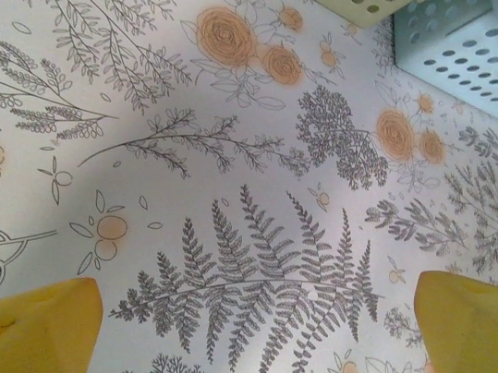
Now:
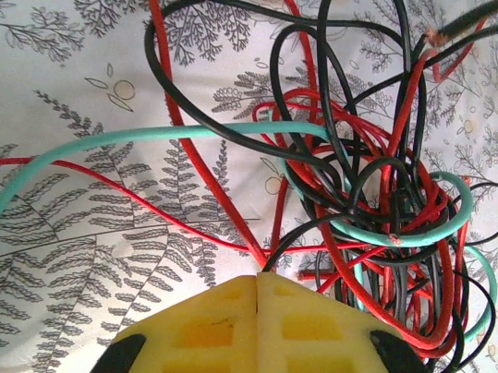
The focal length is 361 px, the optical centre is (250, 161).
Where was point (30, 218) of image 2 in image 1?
[274, 262]
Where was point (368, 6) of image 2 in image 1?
[453, 170]
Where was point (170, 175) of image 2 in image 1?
[340, 255]
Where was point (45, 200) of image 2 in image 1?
[282, 253]
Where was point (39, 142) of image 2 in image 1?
[284, 219]
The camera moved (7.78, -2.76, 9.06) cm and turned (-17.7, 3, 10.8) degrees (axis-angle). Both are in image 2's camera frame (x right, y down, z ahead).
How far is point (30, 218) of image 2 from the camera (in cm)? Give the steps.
Same point in image 1: (274, 262)
Lens distortion: small
With the camera's turn undone = (274, 262) rotated by (17.7, -3, -10.8) degrees = (262, 144)
Disparity in x = 262 − 30 = 232 px
Pixels from centre = 262 − 250 = 12 px
Depth = (focal length × move right − pixels from centre × move ahead) / disparity = (361 × 7.78 − 12 × 9.06) / 232 = (2808.58 − 108.72) / 232 = 2699.86 / 232 = 11.6 cm
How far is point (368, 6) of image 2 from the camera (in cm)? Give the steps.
Same point in image 1: (453, 170)
Lens distortion: small
With the camera's turn undone = (453, 170) rotated by (17.7, -3, -10.8) degrees = (427, 19)
Disparity in x = 427 − 368 = 59 px
Pixels from centre = 427 − 250 = 177 px
Depth = (focal length × move right − pixels from centre × move ahead) / disparity = (361 × 7.78 − 177 × 9.06) / 59 = (2808.58 − 1603.62) / 59 = 1204.96 / 59 = 20.4 cm
